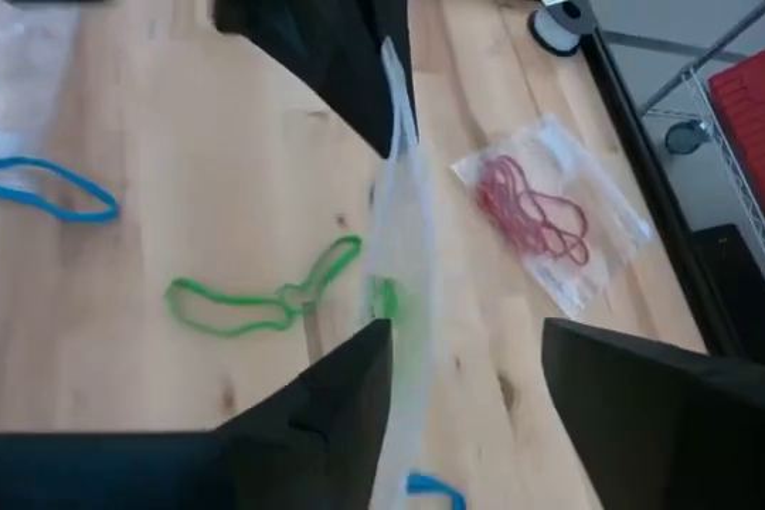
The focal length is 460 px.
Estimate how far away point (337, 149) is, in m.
0.360
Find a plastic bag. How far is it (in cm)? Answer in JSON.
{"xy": [564, 217], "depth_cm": 41.9}
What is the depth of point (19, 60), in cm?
29.7
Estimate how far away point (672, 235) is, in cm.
45.2
